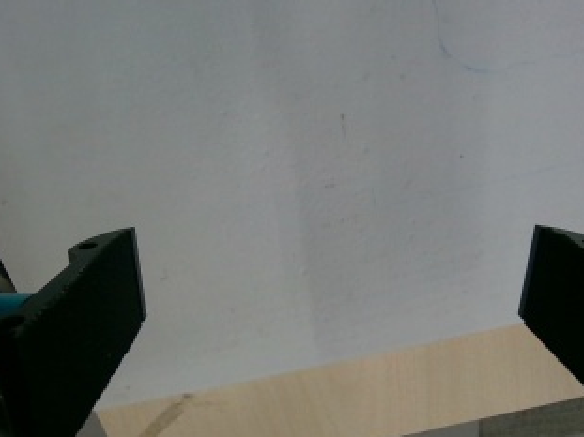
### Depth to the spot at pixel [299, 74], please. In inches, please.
The camera is 9.5 inches from the spot at pixel [299, 74].

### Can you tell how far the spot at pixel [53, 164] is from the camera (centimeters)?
The depth is 24.9 centimeters.

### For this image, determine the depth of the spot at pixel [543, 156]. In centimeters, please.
Close to 27.6 centimeters.

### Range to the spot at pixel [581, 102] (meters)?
I'd estimate 0.265 meters.

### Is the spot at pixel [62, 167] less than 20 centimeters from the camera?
no

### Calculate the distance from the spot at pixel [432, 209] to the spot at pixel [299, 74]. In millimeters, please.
About 129 millimeters apart.

